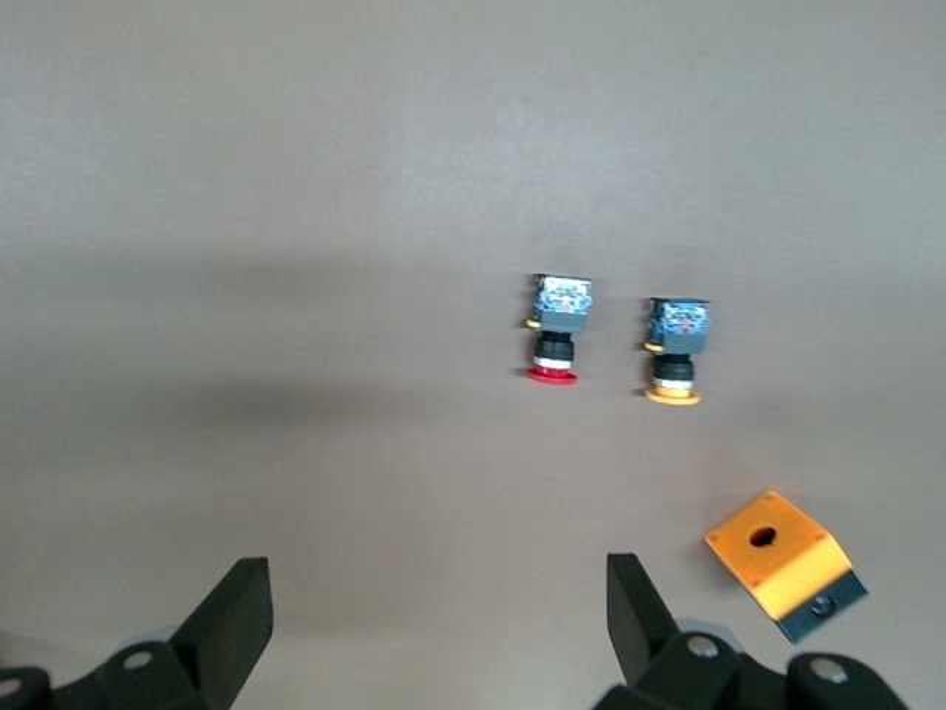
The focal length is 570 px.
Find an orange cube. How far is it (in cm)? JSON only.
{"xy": [779, 549], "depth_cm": 42.9}
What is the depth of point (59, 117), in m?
0.36
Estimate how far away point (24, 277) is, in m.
0.38
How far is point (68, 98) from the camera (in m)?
0.36
